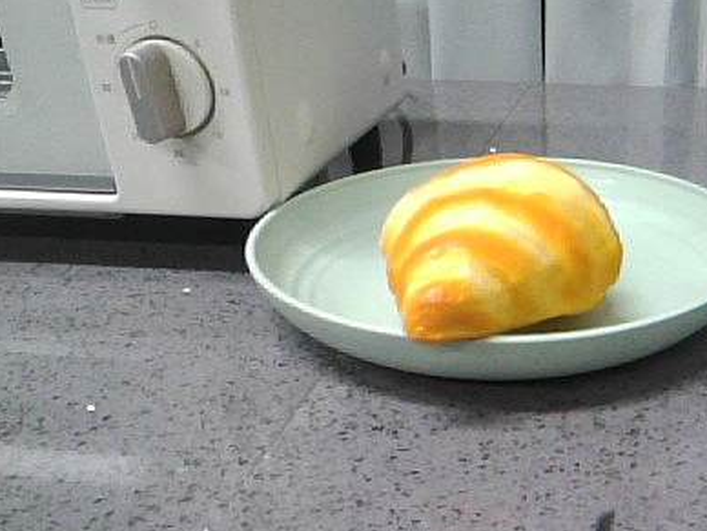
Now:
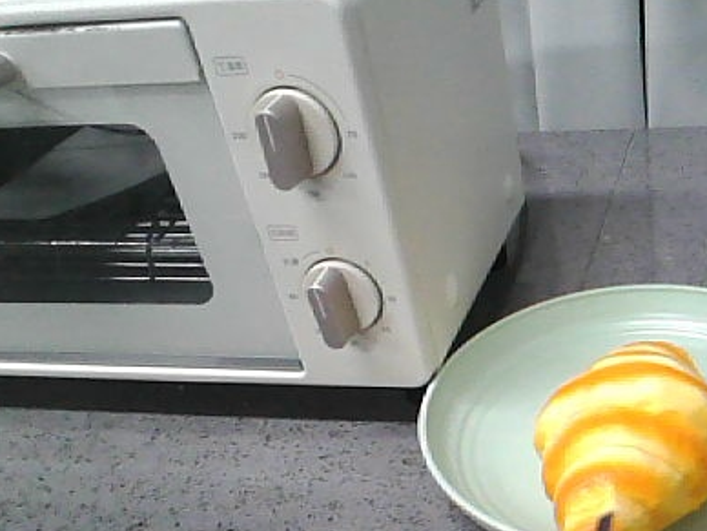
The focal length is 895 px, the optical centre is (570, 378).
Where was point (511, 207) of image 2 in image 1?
[386, 87]
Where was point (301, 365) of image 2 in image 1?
[114, 186]
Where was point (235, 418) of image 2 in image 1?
[33, 263]
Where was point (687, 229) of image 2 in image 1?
[580, 149]
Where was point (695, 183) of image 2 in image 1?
[590, 120]
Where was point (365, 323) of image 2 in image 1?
[191, 125]
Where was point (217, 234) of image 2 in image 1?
[22, 7]
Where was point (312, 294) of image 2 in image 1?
[124, 65]
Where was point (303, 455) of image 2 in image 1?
[108, 293]
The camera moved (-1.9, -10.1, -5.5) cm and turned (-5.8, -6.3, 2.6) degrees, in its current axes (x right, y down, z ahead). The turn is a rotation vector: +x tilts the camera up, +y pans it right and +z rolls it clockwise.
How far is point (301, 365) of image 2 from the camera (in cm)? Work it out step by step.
Match in image 1: (114, 186)
Lens distortion: small
Corrected for the turn = (114, 186) rotated by (5.8, 6.3, -2.6) degrees = (212, 119)
Parallax in y = 119 - 365 = -246 px
Pixels from centre = 119 - 378 = -259 px
Depth = (focal length · move down - pixels from centre · move ahead) / parallax = (895 · (-10.1) - (-259) · (-5.5)) / (-246) = (-9039.5 - 1424.5) / (-246) = -10464 / (-246) = 42.5 cm
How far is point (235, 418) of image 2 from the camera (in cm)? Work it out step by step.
Match in image 1: (33, 263)
Lens distortion: too large to triangulate
Estimated depth ≈ 46.2 cm
